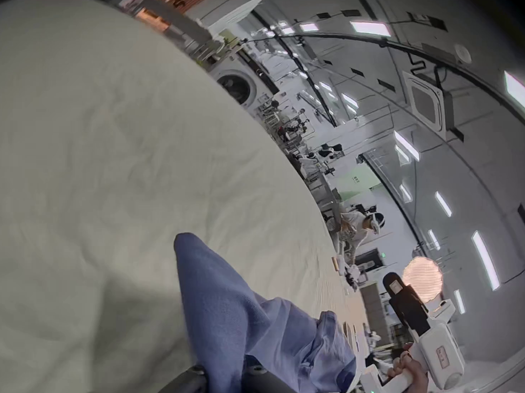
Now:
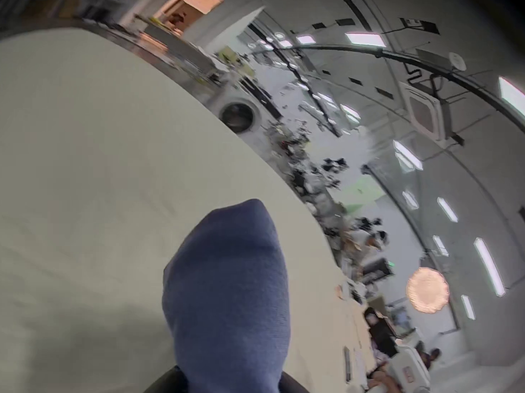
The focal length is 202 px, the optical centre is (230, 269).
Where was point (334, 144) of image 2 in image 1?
[332, 133]
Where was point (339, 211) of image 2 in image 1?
[333, 197]
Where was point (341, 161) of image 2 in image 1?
[338, 147]
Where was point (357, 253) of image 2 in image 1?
[352, 235]
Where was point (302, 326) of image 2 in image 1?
[289, 281]
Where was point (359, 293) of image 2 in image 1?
[353, 277]
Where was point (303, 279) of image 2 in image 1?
[291, 230]
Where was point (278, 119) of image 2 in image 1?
[272, 93]
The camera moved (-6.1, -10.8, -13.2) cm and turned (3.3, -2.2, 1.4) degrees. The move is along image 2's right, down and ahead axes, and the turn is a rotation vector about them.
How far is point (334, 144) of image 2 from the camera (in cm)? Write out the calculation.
Match in image 1: (332, 133)
Lens distortion: too large to triangulate
Estimated depth ≈ 578.4 cm
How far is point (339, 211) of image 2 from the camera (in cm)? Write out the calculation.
Match in image 1: (333, 197)
Lens distortion: too large to triangulate
Estimated depth ≈ 482.4 cm
